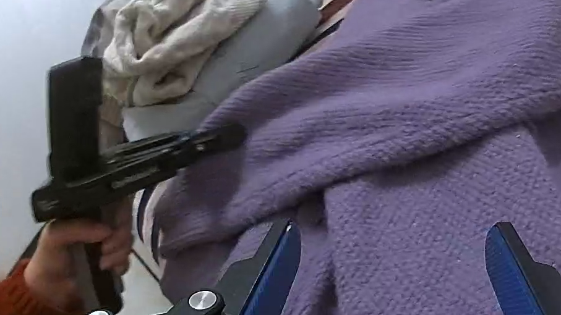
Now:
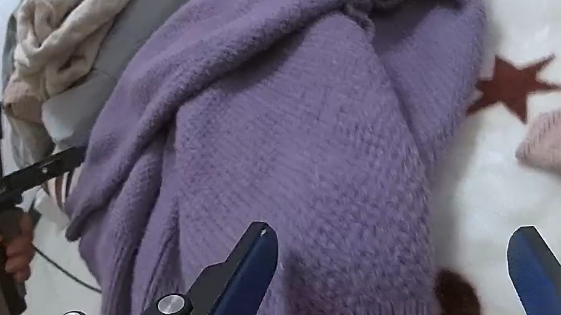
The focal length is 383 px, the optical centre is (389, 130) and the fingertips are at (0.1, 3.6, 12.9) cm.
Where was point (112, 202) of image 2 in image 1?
[227, 247]
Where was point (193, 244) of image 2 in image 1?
out of view
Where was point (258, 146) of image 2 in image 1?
[429, 244]
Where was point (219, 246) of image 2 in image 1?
out of view
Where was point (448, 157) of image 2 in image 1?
out of view
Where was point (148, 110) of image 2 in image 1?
[288, 174]
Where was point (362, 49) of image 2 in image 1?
[541, 163]
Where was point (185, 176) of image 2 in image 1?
[347, 263]
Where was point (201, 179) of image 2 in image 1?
[366, 269]
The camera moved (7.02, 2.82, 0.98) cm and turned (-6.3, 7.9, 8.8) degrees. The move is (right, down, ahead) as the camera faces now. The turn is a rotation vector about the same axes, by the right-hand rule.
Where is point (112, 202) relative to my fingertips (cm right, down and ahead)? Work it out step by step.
In image 1: (227, 247)
Lens distortion: too large to triangulate
Depth ≈ 24.4 cm
Right of the camera ≈ -22.2 cm
Down from the camera ≈ 5.8 cm
Offset = (right, down, depth) - fingertips = (-22.2, 5.8, 24.4) - (0.1, 3.6, 12.9) = (-22.3, 2.2, 11.5) cm
Would closing now pinch that exact spot? no
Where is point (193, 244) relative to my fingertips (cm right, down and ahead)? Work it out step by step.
In image 1: out of view, so can't triangulate
Depth ≈ 15.8 cm
Right of the camera ≈ -9.2 cm
Down from the camera ≈ 5.4 cm
Offset = (right, down, depth) - fingertips = (-9.2, 5.4, 15.8) - (0.1, 3.6, 12.9) = (-9.3, 1.8, 2.9) cm
Would closing now pinch that exact spot? no
